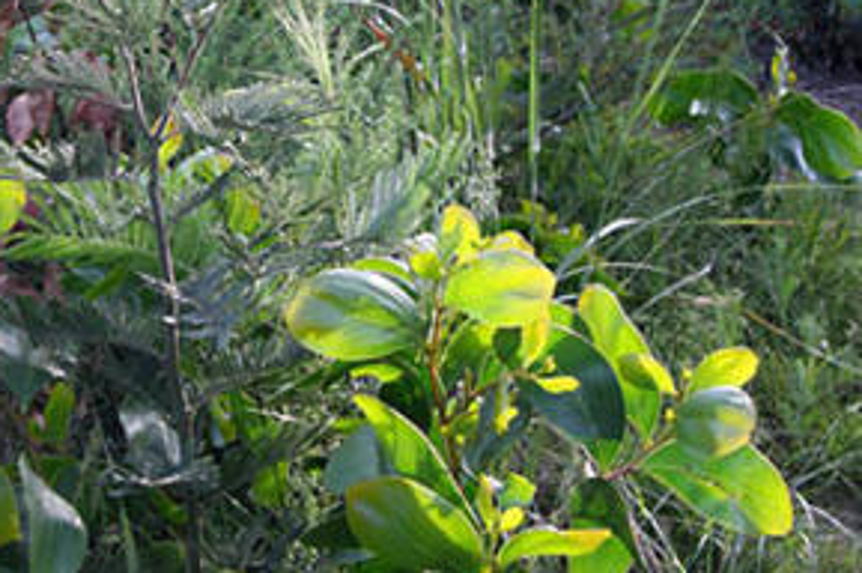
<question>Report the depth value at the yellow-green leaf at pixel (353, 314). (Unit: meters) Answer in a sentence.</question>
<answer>The distance from the camera to the yellow-green leaf at pixel (353, 314) is 1.55 meters.</answer>
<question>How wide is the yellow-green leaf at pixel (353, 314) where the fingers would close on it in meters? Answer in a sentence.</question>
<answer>The yellow-green leaf at pixel (353, 314) is approximately 0.06 meters in width.</answer>
